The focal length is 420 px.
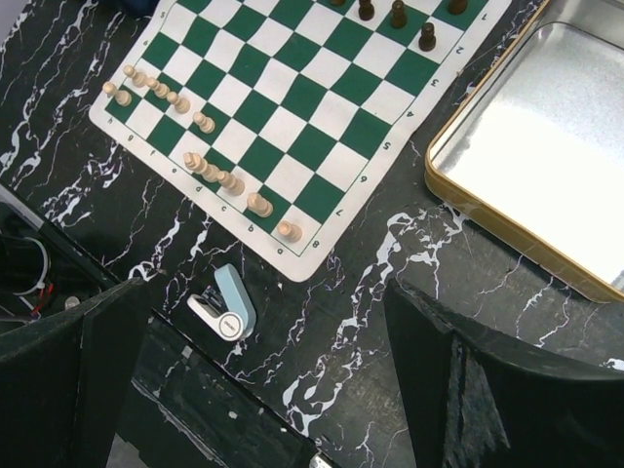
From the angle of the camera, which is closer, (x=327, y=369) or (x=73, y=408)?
(x=73, y=408)

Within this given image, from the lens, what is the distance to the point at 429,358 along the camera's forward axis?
0.346ft

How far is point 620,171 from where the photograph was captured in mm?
348

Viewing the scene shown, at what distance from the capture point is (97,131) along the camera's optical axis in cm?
47.8

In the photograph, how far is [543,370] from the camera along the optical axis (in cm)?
7.0

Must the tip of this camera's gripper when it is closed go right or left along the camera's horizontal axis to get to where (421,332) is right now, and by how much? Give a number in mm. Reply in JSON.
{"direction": "right", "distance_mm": 45}

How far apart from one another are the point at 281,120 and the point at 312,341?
21.7 cm

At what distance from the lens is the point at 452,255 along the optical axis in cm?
36.8

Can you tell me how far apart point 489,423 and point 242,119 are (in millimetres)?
403

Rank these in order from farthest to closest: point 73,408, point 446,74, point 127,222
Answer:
1. point 127,222
2. point 446,74
3. point 73,408

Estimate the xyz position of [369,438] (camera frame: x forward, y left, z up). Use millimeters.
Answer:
(360, -48, -174)

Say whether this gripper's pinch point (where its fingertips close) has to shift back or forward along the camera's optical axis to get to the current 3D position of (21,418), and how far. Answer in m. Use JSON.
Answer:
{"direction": "back", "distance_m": 0.075}

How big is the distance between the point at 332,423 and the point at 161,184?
29.4cm

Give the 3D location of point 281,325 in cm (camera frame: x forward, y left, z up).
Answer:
(39.3, 2.9, -8.5)

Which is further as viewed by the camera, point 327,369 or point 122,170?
point 122,170

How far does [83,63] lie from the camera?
50.0 centimetres

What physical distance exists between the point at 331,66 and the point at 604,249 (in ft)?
0.934

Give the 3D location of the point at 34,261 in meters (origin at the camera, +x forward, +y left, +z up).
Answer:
(0.428, 0.294, -0.030)

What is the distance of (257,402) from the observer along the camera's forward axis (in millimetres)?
392

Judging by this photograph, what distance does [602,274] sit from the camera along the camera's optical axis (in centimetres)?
33.9

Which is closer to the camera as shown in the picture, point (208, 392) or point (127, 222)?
point (208, 392)

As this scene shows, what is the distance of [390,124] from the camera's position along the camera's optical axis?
397 mm

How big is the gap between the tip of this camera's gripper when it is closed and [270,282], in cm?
25.6

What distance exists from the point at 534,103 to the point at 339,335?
0.855 feet

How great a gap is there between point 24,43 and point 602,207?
674mm

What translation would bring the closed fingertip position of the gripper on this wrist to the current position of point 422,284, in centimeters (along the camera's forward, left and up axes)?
(22.2, -11.2, -2.4)

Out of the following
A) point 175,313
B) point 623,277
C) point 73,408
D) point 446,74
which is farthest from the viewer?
point 175,313
